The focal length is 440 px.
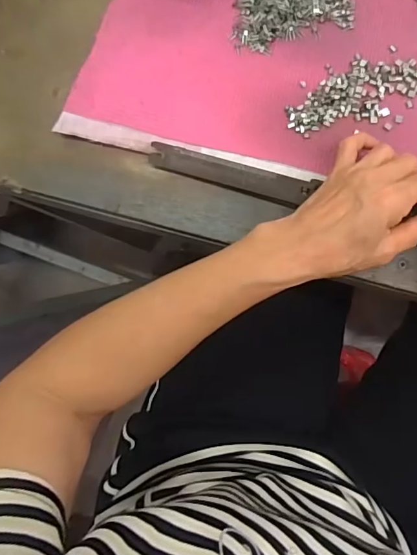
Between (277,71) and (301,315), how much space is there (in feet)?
1.006

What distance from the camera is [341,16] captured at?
0.369 m

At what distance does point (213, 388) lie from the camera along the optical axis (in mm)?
544

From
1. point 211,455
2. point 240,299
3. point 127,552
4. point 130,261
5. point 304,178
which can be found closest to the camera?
point 127,552

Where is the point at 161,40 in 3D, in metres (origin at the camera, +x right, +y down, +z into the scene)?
(-0.044, -0.224, 0.400)

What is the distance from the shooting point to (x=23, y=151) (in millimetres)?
426

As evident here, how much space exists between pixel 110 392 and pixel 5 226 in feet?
3.004

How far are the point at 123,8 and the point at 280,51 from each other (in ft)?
0.515

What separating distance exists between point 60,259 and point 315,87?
0.712m

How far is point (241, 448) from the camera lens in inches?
18.50

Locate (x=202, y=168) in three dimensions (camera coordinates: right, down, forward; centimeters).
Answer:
(-0.4, -9.5, 37.8)

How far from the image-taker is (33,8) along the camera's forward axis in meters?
0.430

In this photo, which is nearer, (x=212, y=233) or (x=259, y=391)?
(x=212, y=233)

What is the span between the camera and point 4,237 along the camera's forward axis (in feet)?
3.283

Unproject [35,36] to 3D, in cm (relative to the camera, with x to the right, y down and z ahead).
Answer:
(-16.3, -23.2, 42.8)

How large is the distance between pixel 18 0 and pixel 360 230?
0.402 metres

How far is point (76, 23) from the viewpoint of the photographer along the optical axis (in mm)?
417

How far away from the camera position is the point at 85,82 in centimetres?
41.0

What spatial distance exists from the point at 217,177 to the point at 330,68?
14.7 cm

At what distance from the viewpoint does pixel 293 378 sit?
55.4 cm

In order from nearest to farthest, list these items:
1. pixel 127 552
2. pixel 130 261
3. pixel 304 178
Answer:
pixel 127 552 → pixel 304 178 → pixel 130 261

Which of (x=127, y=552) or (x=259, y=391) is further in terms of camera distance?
(x=259, y=391)

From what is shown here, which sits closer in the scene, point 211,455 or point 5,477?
point 5,477
